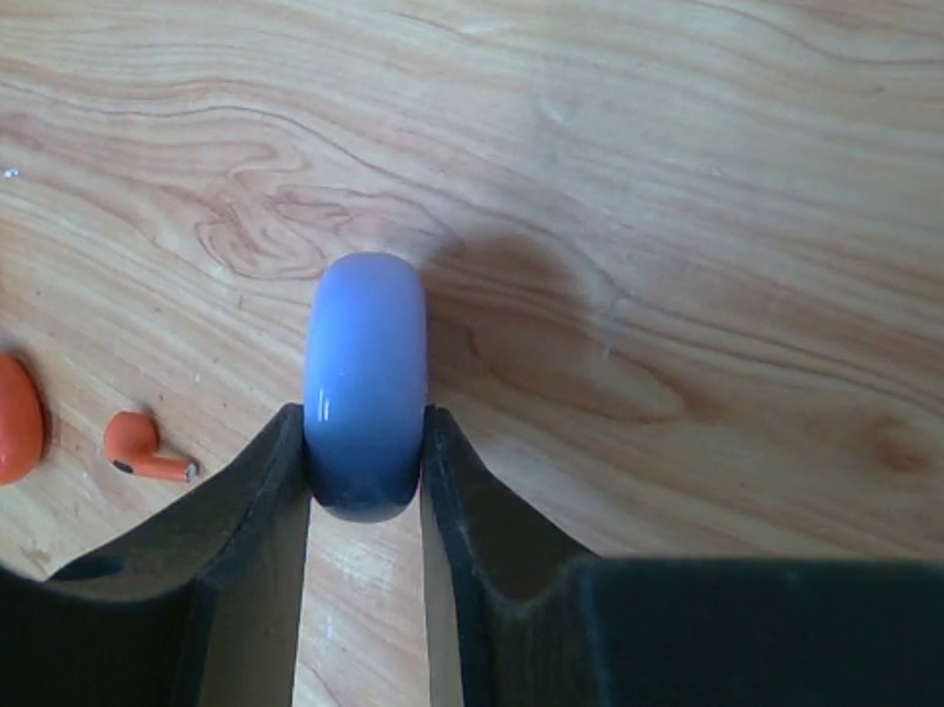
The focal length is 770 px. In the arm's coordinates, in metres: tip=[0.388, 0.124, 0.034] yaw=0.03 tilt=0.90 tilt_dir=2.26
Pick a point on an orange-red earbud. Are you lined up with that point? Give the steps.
Orange-red earbud: pixel (134, 440)
Spot straight below the gripper: (426, 403)
Offset right in the picture ≈ -0.100 m
Offset up in the picture ≈ -0.029 m
Picture right, in the arm's axes = (cos(yaw), sin(yaw)) = (cos(0.03), sin(0.03)) = (1.000, 0.030)
Picture up, in the arm's axes = (-sin(yaw), cos(yaw)) = (-0.030, 1.000)
Move = offset right · picture right + offset up · picture up = -0.100 · (1.000, 0.030) + (-0.029) · (-0.030, 1.000) = (-0.099, -0.032) m
New position = tip + move = (0.388, 0.124) + (-0.099, -0.032) = (0.289, 0.092) m
Length of the move = √((-0.099)² + (-0.032)²) = 0.104 m
Lined up (within 0.02 m)? 0.104 ≥ 0.02, so no
